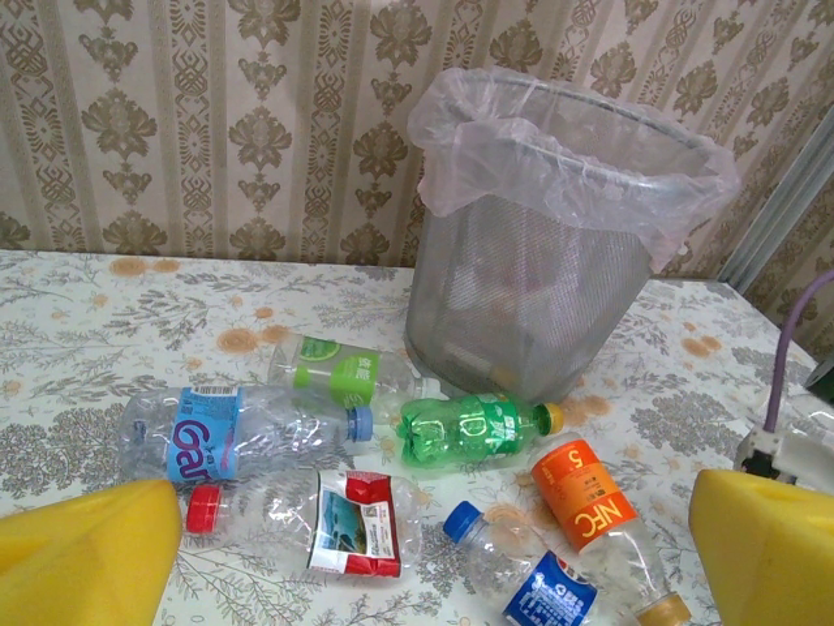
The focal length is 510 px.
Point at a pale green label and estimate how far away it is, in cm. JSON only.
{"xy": [345, 371], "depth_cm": 46.3}
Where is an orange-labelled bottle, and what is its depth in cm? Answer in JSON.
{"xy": [601, 522], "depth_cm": 39.6}
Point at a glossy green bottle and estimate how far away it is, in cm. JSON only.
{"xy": [471, 429], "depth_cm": 44.7}
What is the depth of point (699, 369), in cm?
67.9
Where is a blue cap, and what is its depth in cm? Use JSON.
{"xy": [464, 515], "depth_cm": 38.6}
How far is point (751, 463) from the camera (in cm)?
38.5
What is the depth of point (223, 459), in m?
0.380
